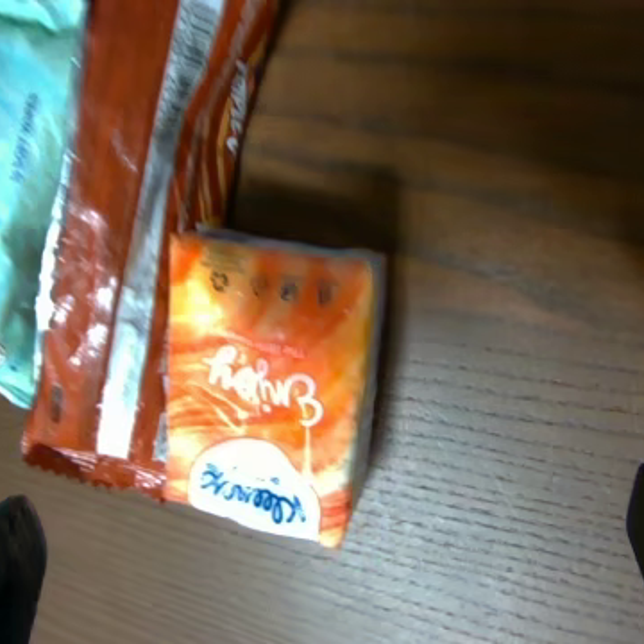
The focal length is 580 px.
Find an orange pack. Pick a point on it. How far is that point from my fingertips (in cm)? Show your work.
Where the fingertips would meet: pixel (317, 532), depth ≈ 9.5 cm
Orange pack: pixel (271, 394), depth ≈ 13.7 cm
Forward = object depth − fingertip depth = 13.7 − 9.5 = 4.2 cm
Right of the fingertips ≈ -1.1 cm
Down from the fingertips ≈ -1.7 cm
Straight-line distance = √(forward² + right² + down²) = √(4.2² + (-1.1)² + (-1.7)²) = 4.7 cm
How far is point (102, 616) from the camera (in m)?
0.21
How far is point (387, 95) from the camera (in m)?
0.15
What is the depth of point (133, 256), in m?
0.15
